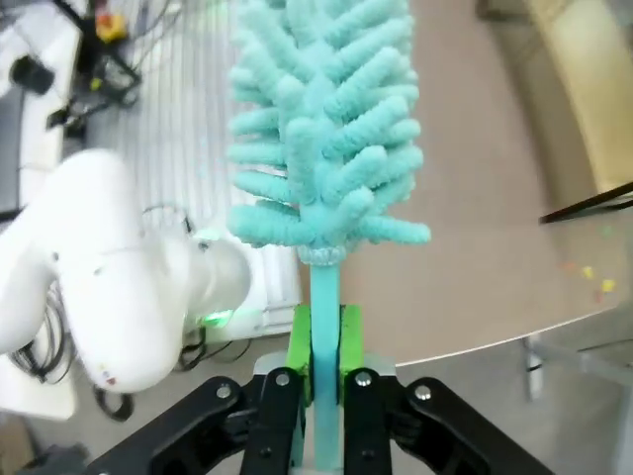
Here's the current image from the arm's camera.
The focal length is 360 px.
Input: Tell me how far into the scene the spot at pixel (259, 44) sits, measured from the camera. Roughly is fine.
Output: approx. 94 mm
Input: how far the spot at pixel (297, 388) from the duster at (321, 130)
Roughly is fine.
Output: approx. 73 mm
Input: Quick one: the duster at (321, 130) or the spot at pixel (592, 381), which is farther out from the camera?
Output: the spot at pixel (592, 381)
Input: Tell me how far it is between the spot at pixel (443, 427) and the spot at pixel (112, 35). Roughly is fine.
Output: approx. 1040 mm
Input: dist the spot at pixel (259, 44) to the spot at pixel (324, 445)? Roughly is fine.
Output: approx. 144 mm
